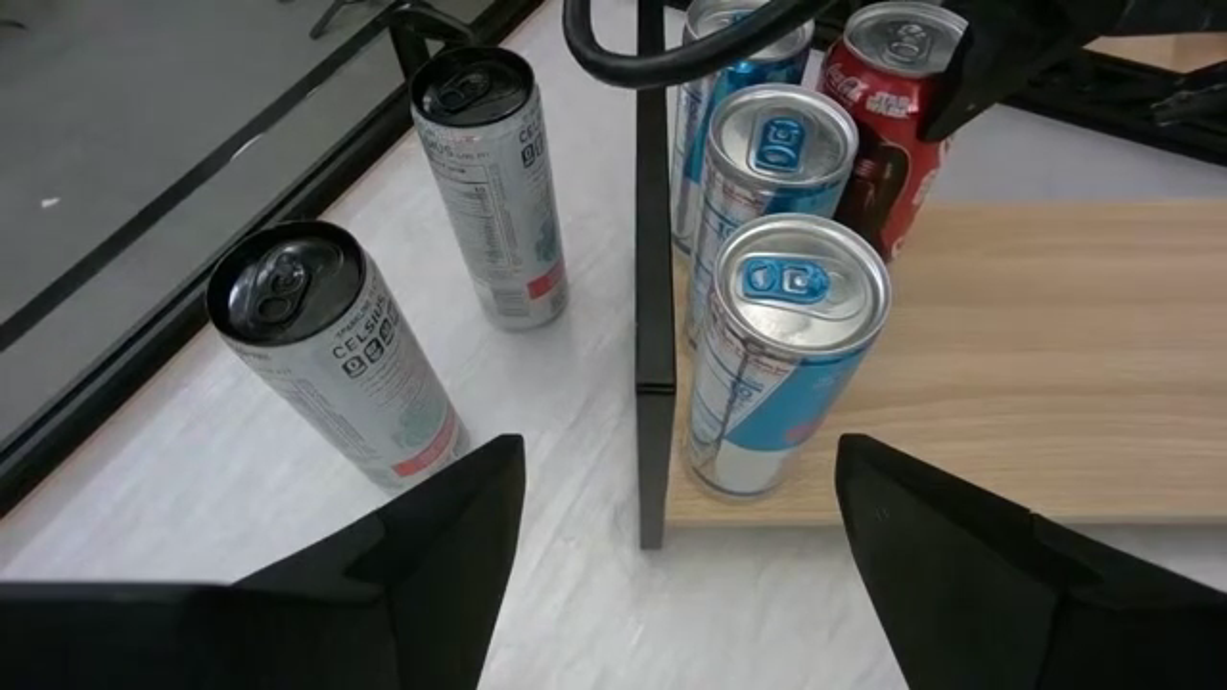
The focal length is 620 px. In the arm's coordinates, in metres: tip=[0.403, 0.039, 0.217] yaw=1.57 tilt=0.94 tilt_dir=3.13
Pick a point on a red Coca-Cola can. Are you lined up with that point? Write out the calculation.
Red Coca-Cola can: pixel (888, 58)
Spot straight below the gripper: (638, 649)
Error right in the picture ≈ 0.099 m
Error up in the picture ≈ 0.191 m
Picture right, in the arm's axes = (cos(yaw), sin(yaw)) = (cos(1.57), sin(1.57)) = (0.001, 1.000)
Picture up, in the arm's axes = (-sin(yaw), cos(yaw)) = (-1.000, 0.001)
Move = error right × picture right + error up × picture up = 0.099 × (0.001, 1.000) + 0.191 × (-1.000, 0.001) = (-0.191, 0.099) m
Goal = tip + move = (0.403, 0.039) + (-0.191, 0.099) = (0.212, 0.138) m
Distance to move = √((-0.191)² + 0.099²) = 0.215 m
Lined up (within 0.02 m)? 0.215 ≥ 0.02, so no
